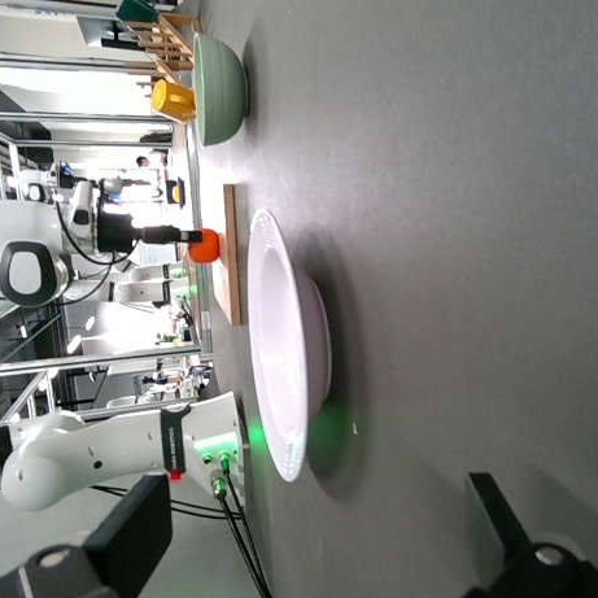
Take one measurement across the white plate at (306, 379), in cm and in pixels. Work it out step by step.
Actual size ~ 16.2 cm
Edges: (281, 233), (300, 469)
Apparent size = sqrt((300 - 281)**2 + (469 - 233)**2) = 237 px
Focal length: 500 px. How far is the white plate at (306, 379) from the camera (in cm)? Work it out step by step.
Distance from the camera = focal length * actual size / apparent size = 500 * 16.2 / 237 = 34.2 cm
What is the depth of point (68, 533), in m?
0.913
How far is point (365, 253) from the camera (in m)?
0.295
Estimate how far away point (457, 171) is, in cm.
19.6
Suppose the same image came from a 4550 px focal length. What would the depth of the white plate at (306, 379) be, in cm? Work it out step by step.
Distance from the camera = focal length * actual size / apparent size = 4550 * 16.2 / 237 = 311.0 cm
